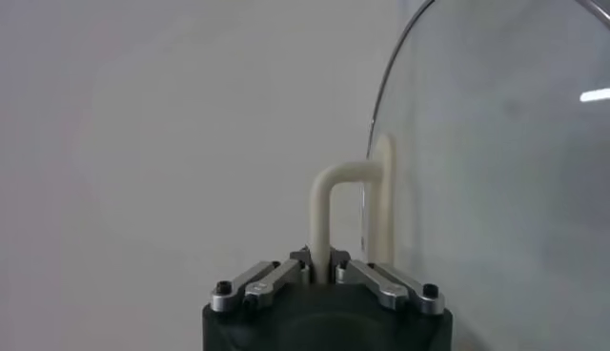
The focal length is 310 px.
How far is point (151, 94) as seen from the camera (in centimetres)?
59.0

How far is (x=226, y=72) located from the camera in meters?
0.589

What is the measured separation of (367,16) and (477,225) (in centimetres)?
41.8

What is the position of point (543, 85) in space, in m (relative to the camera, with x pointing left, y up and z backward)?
(-0.198, 0.076, -0.259)

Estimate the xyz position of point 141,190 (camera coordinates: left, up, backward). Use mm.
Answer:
(320, -26, -605)

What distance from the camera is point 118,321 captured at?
2.035 ft

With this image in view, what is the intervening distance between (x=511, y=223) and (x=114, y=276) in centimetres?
67.6

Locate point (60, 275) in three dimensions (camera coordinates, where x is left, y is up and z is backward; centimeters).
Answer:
(48.9, -19.5, -61.6)

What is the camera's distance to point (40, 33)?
1.879 ft

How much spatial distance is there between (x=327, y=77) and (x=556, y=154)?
407mm

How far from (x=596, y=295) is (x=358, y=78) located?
0.460 meters

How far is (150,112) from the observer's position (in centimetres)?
59.3

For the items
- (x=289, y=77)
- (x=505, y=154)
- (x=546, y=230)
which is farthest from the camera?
(x=289, y=77)

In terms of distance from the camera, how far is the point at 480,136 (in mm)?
359

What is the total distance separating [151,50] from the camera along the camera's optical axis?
0.581m

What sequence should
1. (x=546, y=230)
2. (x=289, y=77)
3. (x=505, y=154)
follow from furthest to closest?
(x=289, y=77) > (x=505, y=154) > (x=546, y=230)

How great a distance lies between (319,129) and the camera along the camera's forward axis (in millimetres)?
589

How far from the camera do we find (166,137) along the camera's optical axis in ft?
1.961

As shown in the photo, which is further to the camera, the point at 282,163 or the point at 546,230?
the point at 282,163

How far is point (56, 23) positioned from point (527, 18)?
0.734 m

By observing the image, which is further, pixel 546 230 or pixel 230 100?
pixel 230 100

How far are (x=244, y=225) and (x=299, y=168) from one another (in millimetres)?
153

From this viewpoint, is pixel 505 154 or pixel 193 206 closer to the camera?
pixel 505 154
